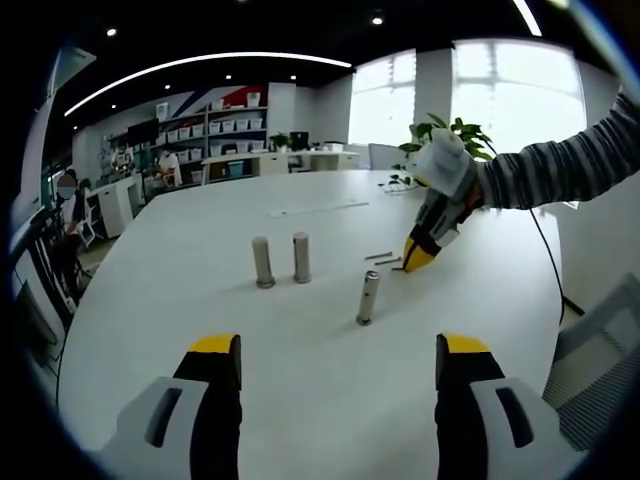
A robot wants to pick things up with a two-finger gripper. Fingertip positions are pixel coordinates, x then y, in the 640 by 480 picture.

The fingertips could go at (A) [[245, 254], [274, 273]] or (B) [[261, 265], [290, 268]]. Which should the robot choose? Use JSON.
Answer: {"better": "A", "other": "finger_hits_object"}

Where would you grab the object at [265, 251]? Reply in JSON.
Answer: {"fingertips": [[242, 259], [284, 263]]}

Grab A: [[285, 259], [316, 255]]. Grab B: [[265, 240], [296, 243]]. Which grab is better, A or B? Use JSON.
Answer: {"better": "A", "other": "misses"}

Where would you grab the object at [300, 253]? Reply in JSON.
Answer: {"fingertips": [[283, 254], [319, 259]]}

